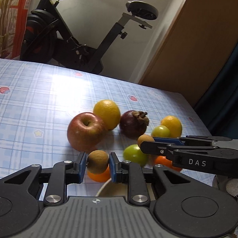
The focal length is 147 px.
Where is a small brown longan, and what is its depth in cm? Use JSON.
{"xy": [97, 161], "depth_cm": 13.3}
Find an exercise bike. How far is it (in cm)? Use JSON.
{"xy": [66, 29], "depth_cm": 81.8}
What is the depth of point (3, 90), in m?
0.27
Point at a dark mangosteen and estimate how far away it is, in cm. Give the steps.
Location: (133, 123)
Opposite edges: (119, 122), (147, 127)
Apparent size = sqrt((147 - 119)^2 + (127 - 122)^2) = 28 px
Actual size ≈ 5.5 cm
Depth = focal length * actual size / apparent size = 147 * 5.5 / 28 = 28.9 cm
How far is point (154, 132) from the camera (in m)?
0.30
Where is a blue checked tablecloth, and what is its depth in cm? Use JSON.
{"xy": [1, 113], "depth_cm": 23.1}
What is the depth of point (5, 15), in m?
0.52
